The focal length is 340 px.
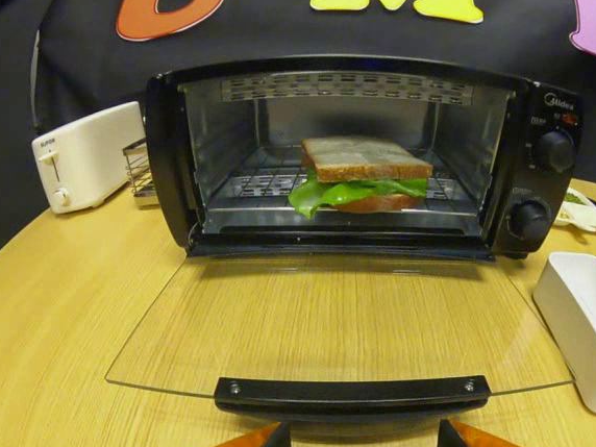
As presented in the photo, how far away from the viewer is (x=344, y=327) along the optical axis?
8.66 inches

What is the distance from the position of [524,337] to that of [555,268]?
65 mm

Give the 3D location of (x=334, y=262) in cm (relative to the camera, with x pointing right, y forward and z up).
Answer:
(3.2, 28.9, -3.8)

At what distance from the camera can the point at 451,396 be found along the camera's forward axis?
0.401 feet

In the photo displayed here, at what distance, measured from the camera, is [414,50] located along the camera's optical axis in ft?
1.662

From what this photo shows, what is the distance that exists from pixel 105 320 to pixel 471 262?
0.329 metres

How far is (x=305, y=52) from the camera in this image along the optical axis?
537 mm

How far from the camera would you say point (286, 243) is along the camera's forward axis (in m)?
0.283

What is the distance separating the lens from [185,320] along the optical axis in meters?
0.239

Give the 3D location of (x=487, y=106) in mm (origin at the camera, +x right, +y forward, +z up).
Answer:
(146, 230, 119)

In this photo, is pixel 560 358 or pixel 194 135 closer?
pixel 560 358

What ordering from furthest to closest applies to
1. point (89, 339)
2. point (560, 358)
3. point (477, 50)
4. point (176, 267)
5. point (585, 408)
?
1. point (477, 50)
2. point (176, 267)
3. point (89, 339)
4. point (560, 358)
5. point (585, 408)

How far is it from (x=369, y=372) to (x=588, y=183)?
60.3cm

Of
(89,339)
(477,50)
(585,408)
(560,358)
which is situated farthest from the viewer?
(477,50)

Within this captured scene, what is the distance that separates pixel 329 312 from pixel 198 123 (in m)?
0.209

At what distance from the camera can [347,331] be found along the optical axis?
0.216 meters

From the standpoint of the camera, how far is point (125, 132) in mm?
508

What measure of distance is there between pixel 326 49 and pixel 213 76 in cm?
41.5

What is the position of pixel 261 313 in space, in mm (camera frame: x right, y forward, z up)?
(-29, 240, -74)

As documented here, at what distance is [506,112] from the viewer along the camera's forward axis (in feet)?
0.643

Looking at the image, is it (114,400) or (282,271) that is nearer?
(114,400)

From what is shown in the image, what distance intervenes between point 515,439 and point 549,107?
25.7cm
